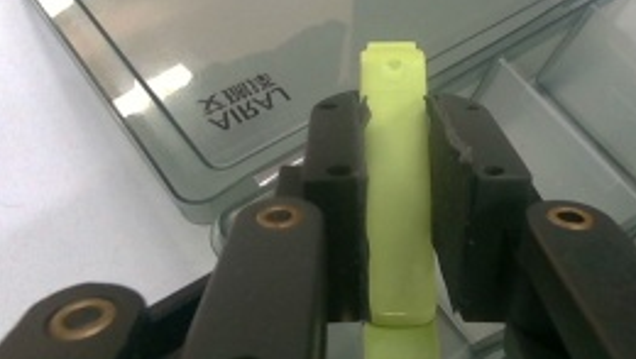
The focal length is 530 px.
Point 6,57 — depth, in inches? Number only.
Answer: 7.3
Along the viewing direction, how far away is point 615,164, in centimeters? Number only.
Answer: 19.5
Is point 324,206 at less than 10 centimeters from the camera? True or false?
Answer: true
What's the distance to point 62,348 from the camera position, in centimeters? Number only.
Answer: 5.9
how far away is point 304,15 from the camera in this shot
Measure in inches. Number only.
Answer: 8.3
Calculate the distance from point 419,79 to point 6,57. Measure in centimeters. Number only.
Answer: 14.5
